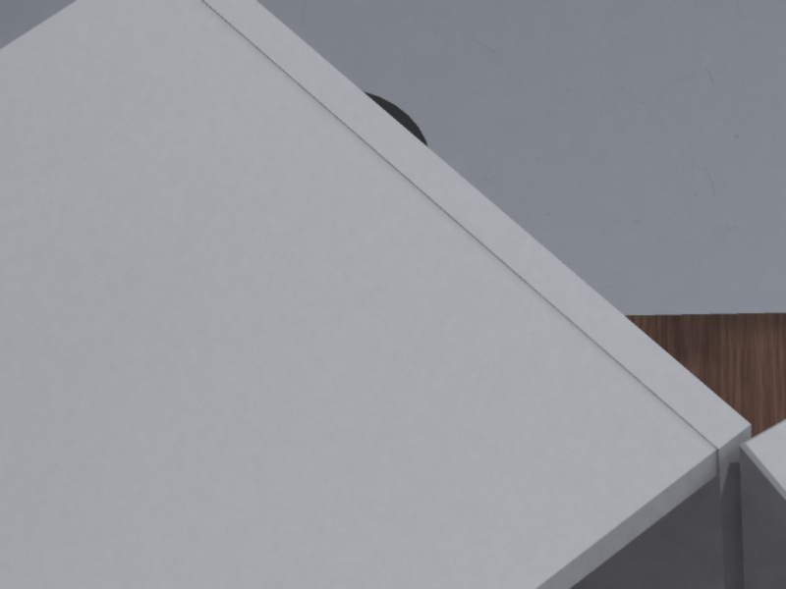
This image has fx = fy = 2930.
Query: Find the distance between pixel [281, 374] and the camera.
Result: 65.6 centimetres.
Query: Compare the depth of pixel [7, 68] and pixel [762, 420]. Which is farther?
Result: Pixel [762, 420].
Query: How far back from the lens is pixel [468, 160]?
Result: 215.9 centimetres.
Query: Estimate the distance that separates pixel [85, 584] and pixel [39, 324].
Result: 7.3 centimetres.
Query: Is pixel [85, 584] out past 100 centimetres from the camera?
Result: No.
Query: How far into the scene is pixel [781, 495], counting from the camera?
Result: 62.2 centimetres.
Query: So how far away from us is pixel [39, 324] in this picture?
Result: 67.2 centimetres.
